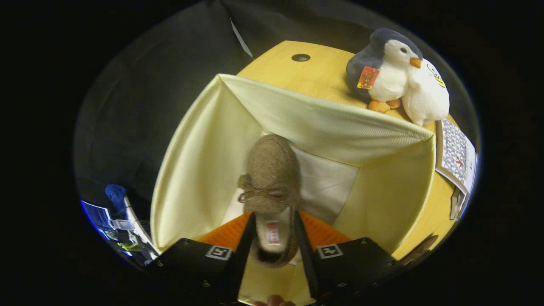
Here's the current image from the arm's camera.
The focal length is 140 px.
Along the viewing direction, how far away is the open cream storage box at (195,165)? Report lengths in cm. Number only. 13.4
the camera and the brown felt shoe at (272,174) more than 40 cm apart? No.
The yellow wooden table at (314,72) — depth? Report lengths in cm. Number only. 28.6
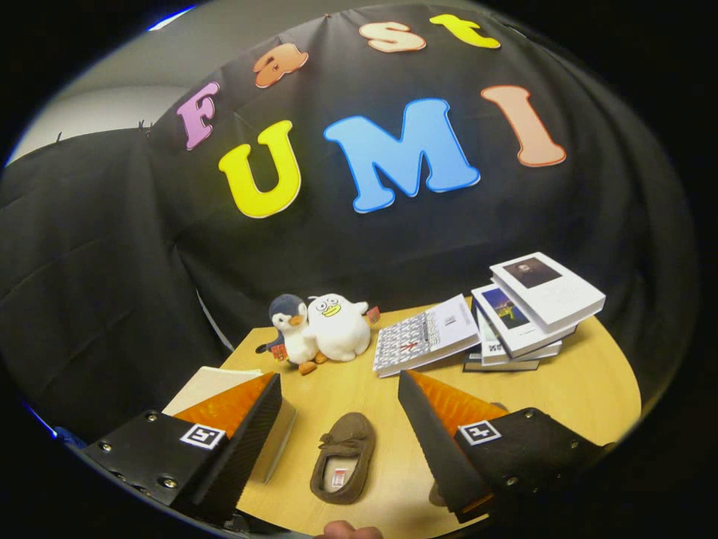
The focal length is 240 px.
Along the viewing direction, how far away is the pale flat panel at (206,385)? Report lengths in cm. Number only. 40.8
the camera and the patterned book at (425,337) more than 100 cm apart? No.
The penguin at (292,329) — depth? Report lengths in cm. Number only. 58.9
